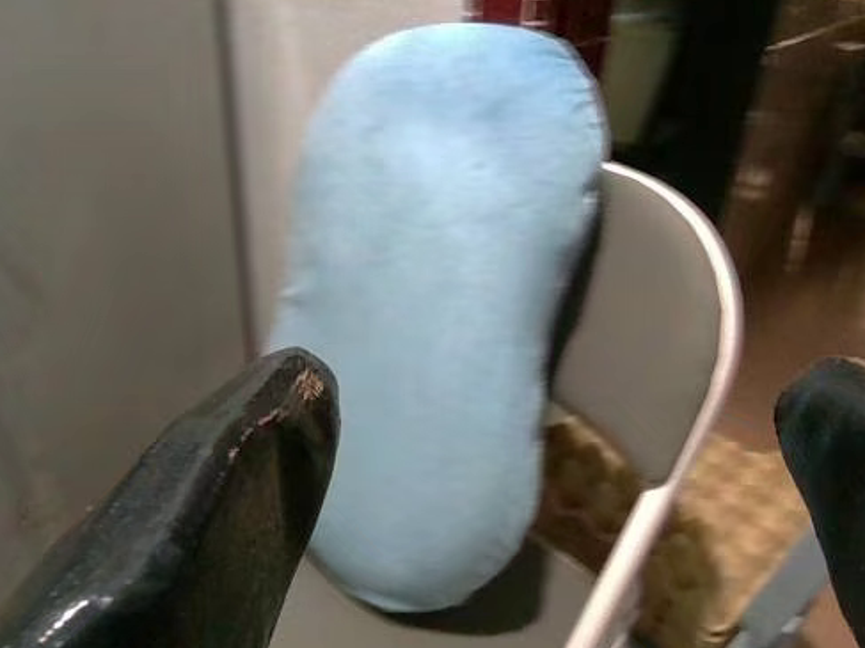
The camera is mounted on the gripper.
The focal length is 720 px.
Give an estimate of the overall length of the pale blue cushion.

46.6 centimeters.

